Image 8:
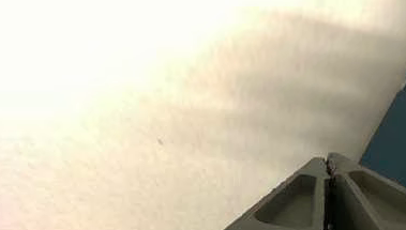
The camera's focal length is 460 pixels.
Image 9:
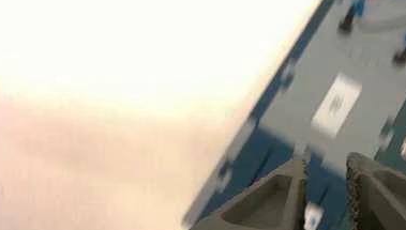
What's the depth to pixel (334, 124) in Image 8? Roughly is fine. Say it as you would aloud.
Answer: Ten inches
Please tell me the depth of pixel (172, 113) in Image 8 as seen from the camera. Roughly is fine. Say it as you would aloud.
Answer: Ten inches
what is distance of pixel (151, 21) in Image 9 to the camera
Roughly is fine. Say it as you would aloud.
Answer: Twenty inches
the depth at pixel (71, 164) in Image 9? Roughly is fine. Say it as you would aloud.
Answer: Twenty inches
